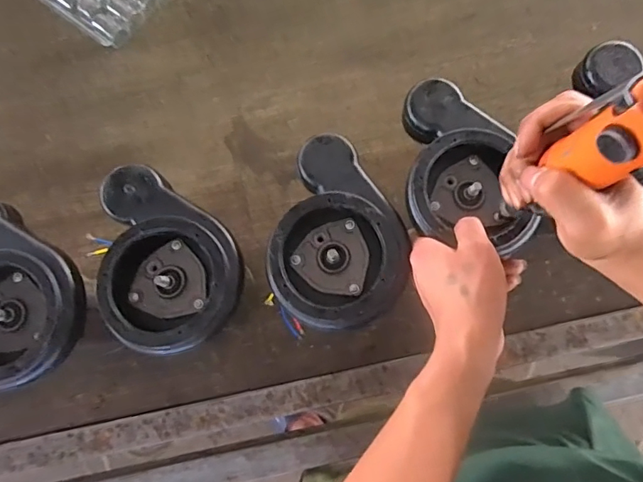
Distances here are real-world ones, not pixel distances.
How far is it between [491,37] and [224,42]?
0.370m

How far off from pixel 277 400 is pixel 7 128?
51.5cm

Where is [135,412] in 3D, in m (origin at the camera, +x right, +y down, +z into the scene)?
(-0.216, 0.199, 0.587)

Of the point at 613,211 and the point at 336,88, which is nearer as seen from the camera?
the point at 613,211

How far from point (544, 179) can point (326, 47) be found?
468 mm

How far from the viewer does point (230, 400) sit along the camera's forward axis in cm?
58.4

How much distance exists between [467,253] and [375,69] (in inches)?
14.76

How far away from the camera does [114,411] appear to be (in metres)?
0.594

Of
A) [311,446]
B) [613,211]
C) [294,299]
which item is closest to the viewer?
[613,211]

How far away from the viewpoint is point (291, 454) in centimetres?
55.9

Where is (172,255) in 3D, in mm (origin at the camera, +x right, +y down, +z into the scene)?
(-133, 12, 440)

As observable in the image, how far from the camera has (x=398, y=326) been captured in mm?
581

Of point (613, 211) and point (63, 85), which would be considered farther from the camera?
point (63, 85)

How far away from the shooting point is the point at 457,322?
1.104 feet

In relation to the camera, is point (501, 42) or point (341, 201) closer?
point (341, 201)

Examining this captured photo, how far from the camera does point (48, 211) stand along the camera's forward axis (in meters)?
0.638

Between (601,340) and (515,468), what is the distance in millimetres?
291

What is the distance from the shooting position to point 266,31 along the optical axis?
0.664 meters

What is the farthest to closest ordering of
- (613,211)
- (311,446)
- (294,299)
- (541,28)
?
(541,28) > (311,446) > (294,299) > (613,211)

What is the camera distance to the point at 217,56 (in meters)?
0.663

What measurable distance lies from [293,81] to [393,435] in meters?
0.491

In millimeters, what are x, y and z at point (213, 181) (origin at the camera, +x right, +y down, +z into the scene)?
(-139, -79, 631)

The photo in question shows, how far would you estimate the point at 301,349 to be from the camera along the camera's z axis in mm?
598
